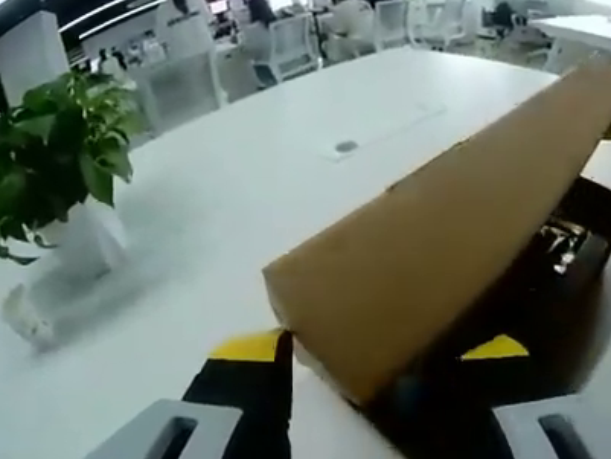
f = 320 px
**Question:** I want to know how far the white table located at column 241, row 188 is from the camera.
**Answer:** Somewhere near 0.546 meters.

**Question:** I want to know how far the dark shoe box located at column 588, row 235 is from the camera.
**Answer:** Somewhere near 0.206 meters.

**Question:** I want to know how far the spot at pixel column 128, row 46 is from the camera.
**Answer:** Somewhere near 5.049 meters.

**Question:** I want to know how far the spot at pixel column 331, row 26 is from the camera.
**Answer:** Somewhere near 3.050 meters.

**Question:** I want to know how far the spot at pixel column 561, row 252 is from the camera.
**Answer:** Somewhere near 0.207 meters.

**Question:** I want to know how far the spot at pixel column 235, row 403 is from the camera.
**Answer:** Somewhere near 0.073 meters.

